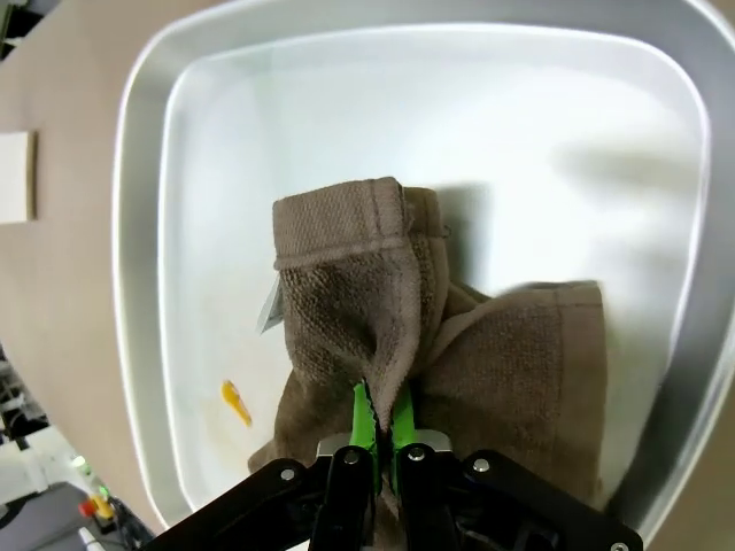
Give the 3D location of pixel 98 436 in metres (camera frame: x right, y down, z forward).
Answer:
(-0.304, 0.174, 0.385)

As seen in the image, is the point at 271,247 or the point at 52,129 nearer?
the point at 271,247

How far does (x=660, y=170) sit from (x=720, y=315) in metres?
0.050

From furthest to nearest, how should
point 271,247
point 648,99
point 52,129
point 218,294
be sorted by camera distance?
1. point 52,129
2. point 218,294
3. point 271,247
4. point 648,99

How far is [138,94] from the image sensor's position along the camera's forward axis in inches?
7.86

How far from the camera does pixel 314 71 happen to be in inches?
6.44

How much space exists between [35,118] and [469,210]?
0.504 m

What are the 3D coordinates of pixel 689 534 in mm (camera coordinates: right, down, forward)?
(131, 102, 110)

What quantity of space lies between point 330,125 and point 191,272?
0.119 metres

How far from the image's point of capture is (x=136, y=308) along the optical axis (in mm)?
235

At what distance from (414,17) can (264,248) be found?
121 mm

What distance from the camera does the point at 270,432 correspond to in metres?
0.217

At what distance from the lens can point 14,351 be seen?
58.0cm

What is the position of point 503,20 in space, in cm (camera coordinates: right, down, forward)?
(4.7, -8.9, 11.9)

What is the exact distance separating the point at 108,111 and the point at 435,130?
257 millimetres

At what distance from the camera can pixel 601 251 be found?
0.123m

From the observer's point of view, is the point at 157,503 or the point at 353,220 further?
the point at 157,503

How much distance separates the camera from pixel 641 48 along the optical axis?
9.9 cm

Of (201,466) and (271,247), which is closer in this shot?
(271,247)

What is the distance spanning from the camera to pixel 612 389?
12.5 cm

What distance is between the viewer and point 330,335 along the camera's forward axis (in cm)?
13.0

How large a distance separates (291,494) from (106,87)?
31.9cm

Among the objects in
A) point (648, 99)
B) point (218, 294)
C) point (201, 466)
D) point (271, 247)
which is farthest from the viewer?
point (201, 466)
